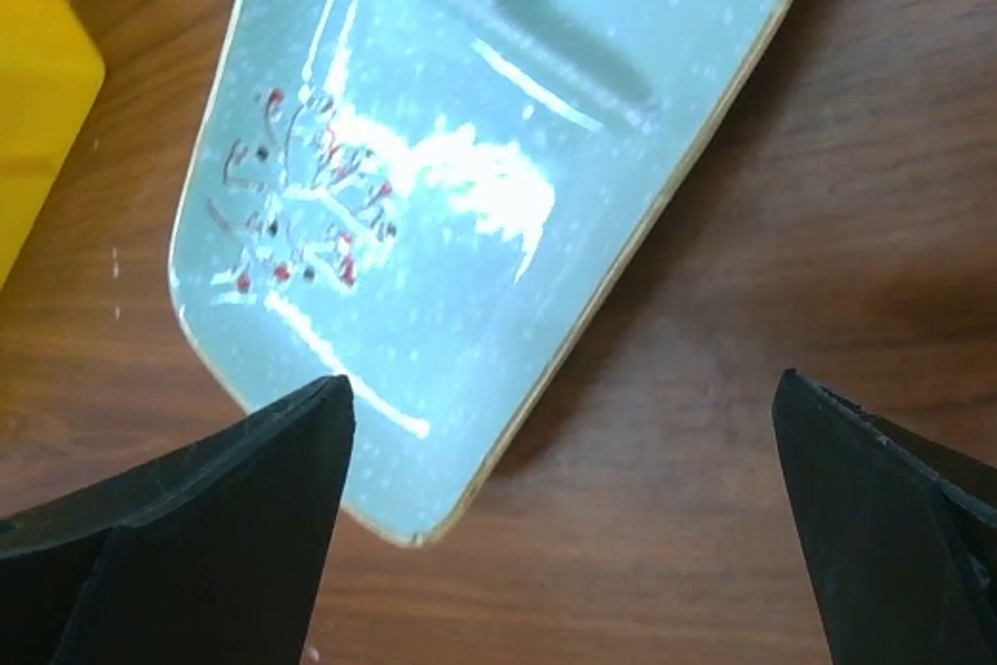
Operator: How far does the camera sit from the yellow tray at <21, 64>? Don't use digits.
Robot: Two hundred fifty-six millimetres
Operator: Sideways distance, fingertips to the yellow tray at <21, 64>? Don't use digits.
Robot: Left by one hundred eighty-eight millimetres
